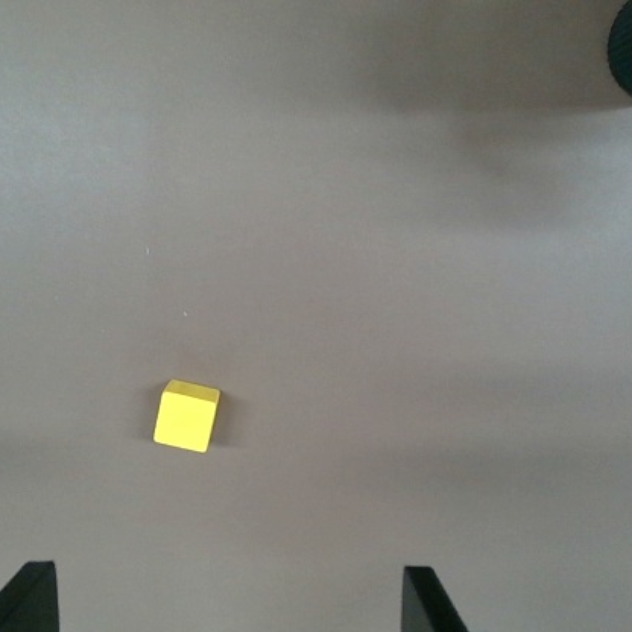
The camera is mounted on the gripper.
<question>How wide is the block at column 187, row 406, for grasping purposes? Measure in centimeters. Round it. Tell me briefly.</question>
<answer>Around 5 centimetres, I'd say.</answer>
